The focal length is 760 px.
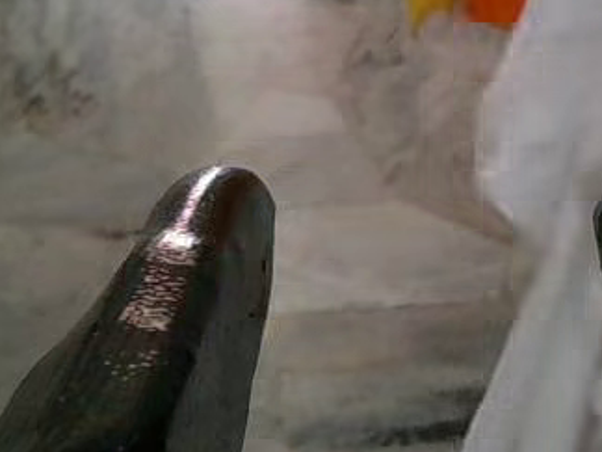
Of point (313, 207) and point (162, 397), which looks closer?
point (162, 397)

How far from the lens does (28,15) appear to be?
1309mm

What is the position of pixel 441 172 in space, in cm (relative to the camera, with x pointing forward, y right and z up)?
(97.1, 18.4, 7.1)

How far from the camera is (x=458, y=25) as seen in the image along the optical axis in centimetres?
113.4

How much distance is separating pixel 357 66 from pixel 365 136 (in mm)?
146

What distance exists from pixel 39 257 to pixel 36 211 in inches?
3.09

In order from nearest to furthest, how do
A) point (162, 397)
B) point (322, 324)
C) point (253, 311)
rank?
point (162, 397)
point (253, 311)
point (322, 324)

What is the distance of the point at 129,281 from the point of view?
0.07m

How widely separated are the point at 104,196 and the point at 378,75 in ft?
1.36

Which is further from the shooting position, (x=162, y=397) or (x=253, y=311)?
(x=253, y=311)

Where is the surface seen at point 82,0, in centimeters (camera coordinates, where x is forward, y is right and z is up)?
(131.3, -36.9, 38.5)

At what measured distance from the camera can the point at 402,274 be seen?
2.959 feet

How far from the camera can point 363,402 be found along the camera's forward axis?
0.83 m

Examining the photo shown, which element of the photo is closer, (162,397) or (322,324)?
(162,397)

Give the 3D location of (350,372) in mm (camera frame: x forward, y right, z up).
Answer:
(851, 56, -162)

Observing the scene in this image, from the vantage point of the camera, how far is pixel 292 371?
0.86m

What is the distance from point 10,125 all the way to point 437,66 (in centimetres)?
63.1

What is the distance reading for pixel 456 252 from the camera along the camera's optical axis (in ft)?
2.97

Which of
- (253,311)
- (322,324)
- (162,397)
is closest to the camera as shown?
(162,397)

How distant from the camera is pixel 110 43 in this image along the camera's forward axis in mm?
1232

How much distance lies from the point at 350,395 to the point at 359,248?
183 millimetres

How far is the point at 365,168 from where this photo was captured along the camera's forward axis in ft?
3.27

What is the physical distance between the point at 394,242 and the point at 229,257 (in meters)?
0.85
